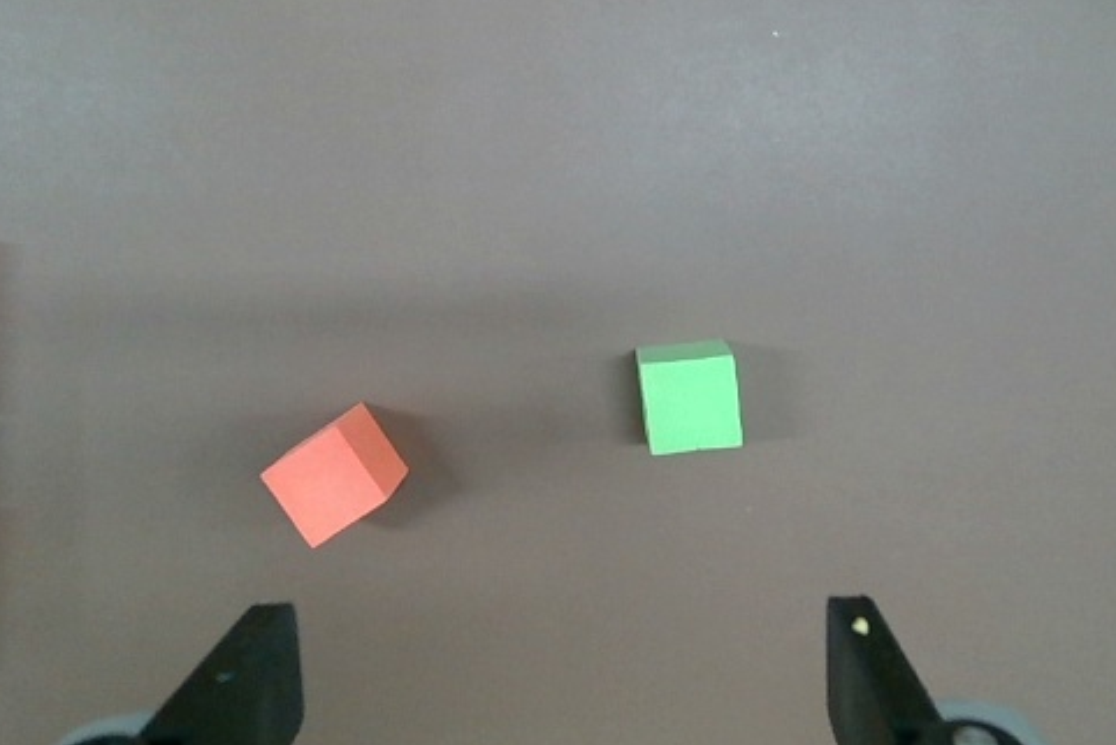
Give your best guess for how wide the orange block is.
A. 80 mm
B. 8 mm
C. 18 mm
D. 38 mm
A
